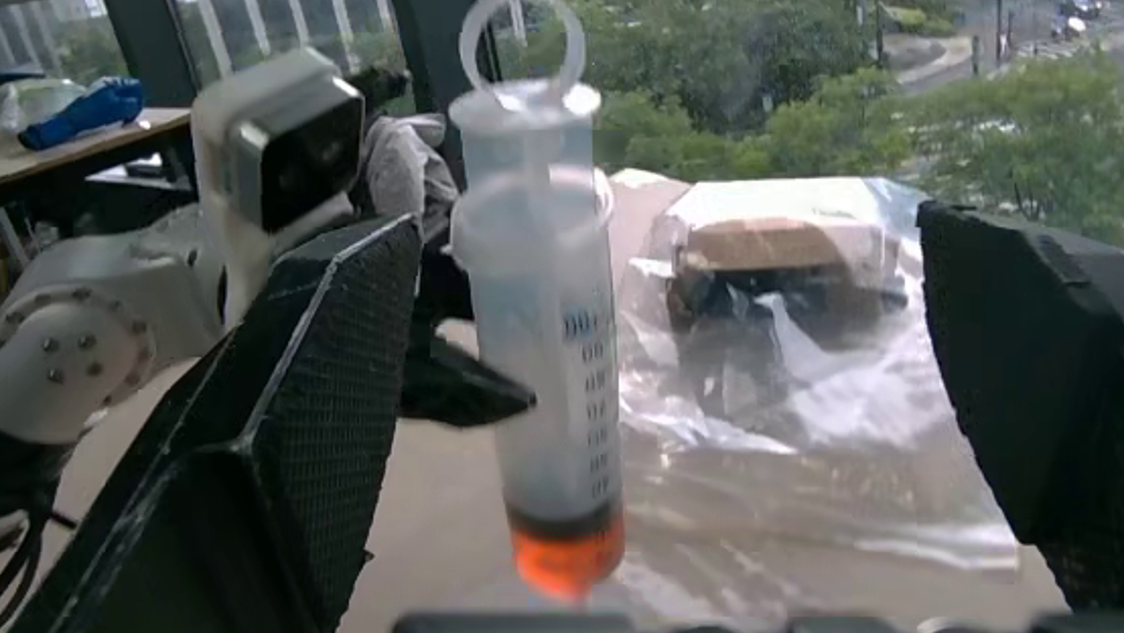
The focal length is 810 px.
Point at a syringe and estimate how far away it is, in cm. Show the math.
Location: (532, 216)
Edge pixels: (473, 295), (611, 289)
Apparent size = √((611 - 473)² + (295 - 289)²) = 138 px
Actual size ≈ 4.1 cm
Depth = focal length · actual size / apparent size = 810 · 4.1 / 138 = 24.1 cm
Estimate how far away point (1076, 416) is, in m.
0.07
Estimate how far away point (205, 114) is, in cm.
23.6
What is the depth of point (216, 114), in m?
0.24
